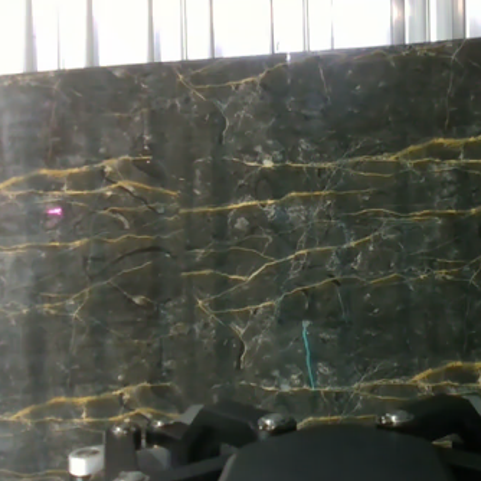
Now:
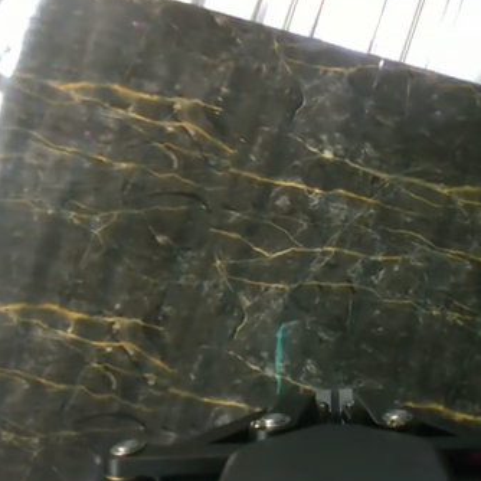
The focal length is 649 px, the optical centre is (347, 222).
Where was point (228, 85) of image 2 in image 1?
[149, 132]
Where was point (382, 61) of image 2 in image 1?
[288, 56]
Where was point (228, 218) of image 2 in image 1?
[194, 257]
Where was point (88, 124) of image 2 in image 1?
[30, 216]
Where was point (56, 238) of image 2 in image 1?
[40, 334]
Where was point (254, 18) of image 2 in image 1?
[150, 59]
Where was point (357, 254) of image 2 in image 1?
[329, 247]
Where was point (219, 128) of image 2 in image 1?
[155, 176]
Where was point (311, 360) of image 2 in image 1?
[322, 362]
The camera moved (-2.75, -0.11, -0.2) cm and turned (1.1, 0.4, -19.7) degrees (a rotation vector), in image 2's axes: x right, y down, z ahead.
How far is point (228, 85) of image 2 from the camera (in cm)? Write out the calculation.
In image 1: (149, 132)
Lens distortion: small
Without the rotation = (149, 132) rotated by (-1.1, -0.4, 19.7) degrees = (185, 82)
Parallax in x = 185 - 228 = -43 px
Pixels from centre = 185 - 347 = -162 px
Depth = (focal length * move right - pixels from centre * move ahead) / parallax = (649 * (-2.75) - (-162) * (-0.2)) / (-43) = (-1784.75 - 32.4) / (-43) = -1817.15 / (-43) = 42.3 cm
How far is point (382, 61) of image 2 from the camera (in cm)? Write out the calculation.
In image 1: (288, 56)
Lens distortion: small
Without the rotation = (288, 56) rotated by (-1.1, -0.4, 19.7) degrees = (341, 58)
Parallax in x = 341 - 382 = -41 px
Pixels from centre = 341 - 347 = -6 px
Depth = (focal length * move right - pixels from centre * move ahead) / parallax = (649 * (-2.75) - (-6) * (-0.2)) / (-41) = (-1784.75 - 1.2) / (-41) = -1785.95 / (-41) = 43.6 cm
